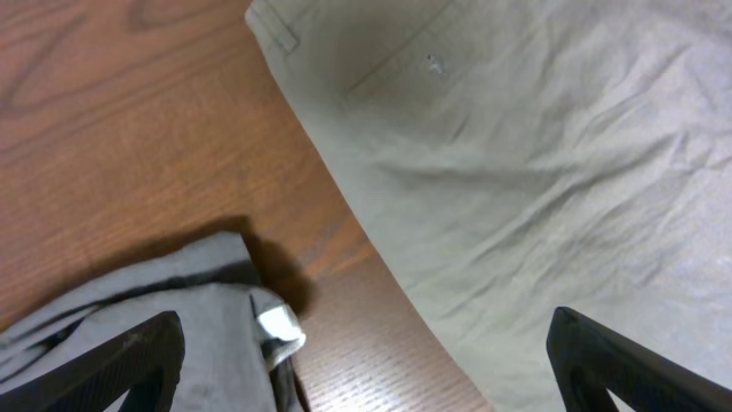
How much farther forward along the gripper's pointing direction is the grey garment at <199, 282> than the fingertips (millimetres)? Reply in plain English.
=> Ignoring sideways offset, the grey garment at <199, 282> is ahead of the fingertips along the tool axis by 156 millimetres.
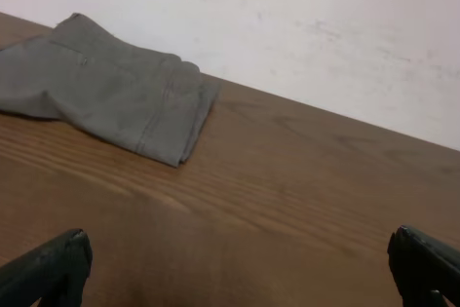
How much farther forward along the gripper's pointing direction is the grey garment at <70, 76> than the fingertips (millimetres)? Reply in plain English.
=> Ignoring sideways offset, the grey garment at <70, 76> is ahead of the fingertips along the tool axis by 316 millimetres.
